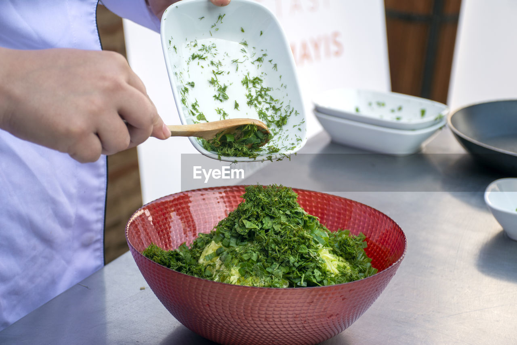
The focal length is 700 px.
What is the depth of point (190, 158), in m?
1.280
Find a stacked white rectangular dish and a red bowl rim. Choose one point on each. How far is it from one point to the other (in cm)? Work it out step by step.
Stacked white rectangular dish: at (379, 119), depth ≈ 112.3 cm
Red bowl rim: at (265, 288), depth ≈ 64.7 cm
Offset across the image ≈ 26.6 cm
Depth offset = 112.3 − 64.7 = 47.6 cm
Distance = √(offset across the image² + depth offset²) = √(26.6² + 47.6²) = 54.5 cm
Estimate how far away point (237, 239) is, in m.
0.738
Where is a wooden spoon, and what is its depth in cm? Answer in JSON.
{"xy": [214, 128], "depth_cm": 77.6}
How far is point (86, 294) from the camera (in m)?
0.792
